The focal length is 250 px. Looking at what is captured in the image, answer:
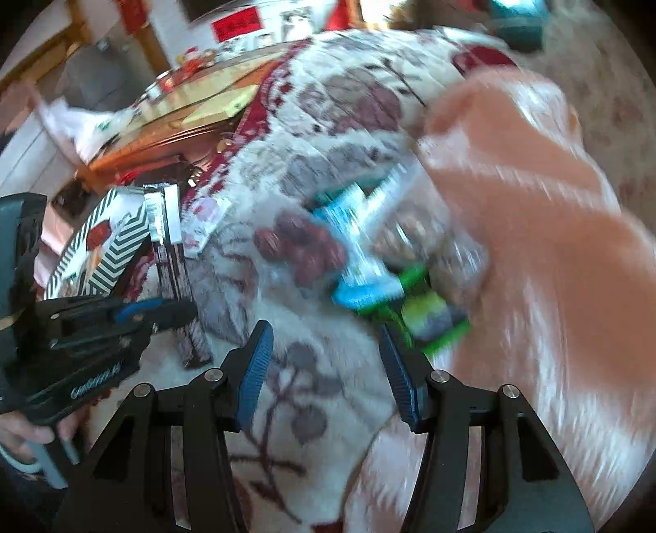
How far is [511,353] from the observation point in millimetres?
109

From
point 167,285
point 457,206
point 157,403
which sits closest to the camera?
point 157,403

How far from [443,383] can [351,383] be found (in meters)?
0.104

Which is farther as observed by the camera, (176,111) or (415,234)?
(176,111)

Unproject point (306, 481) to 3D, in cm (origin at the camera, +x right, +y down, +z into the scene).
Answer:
(-1.3, 14.8, 12.8)

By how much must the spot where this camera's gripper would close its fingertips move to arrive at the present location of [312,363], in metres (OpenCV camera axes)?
(-0.010, 0.030, 0.039)

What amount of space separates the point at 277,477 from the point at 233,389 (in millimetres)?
124

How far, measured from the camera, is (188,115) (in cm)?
51.1

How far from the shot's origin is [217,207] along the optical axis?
249 mm

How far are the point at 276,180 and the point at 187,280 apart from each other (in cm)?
16.7

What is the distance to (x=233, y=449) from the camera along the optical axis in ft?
0.467

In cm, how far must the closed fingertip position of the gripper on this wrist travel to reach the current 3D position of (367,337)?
5.6

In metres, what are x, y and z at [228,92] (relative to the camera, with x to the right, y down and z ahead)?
(-0.267, -0.482, 0.535)

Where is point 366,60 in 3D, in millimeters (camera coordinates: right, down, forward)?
(69, -347, 313)

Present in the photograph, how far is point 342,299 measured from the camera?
17.3 centimetres

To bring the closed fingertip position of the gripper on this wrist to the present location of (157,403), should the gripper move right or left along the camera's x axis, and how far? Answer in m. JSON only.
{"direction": "left", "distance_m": 0.058}

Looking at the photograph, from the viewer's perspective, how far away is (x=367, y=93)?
317 mm

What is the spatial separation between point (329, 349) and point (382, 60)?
0.434 metres

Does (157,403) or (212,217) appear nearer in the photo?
(157,403)

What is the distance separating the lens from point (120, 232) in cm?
22.8

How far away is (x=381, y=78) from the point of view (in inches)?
11.97

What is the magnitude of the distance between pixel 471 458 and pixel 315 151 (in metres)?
0.341

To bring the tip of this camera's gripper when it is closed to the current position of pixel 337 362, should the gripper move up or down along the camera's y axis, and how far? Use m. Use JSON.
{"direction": "down", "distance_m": 0.030}

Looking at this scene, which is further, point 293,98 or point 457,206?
point 293,98

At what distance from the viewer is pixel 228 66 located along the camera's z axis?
97.3cm

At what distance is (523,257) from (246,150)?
0.373m

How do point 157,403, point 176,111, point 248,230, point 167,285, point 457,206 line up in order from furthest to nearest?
point 176,111 > point 248,230 > point 457,206 > point 167,285 > point 157,403
